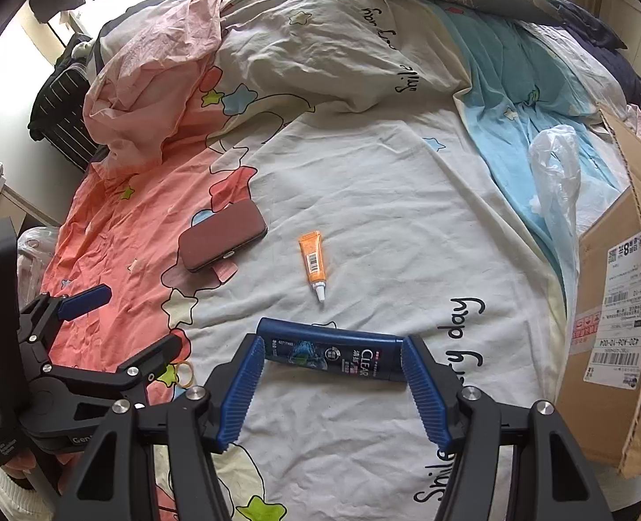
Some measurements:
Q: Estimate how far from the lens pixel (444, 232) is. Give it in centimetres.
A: 25.8 cm
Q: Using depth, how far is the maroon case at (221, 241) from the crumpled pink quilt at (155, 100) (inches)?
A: 12.1 in
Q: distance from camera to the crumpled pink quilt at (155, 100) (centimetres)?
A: 33.8 cm
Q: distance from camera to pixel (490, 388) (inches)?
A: 7.5 in
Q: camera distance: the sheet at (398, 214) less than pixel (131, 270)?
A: Yep
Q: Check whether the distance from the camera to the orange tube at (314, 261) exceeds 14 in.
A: Nope
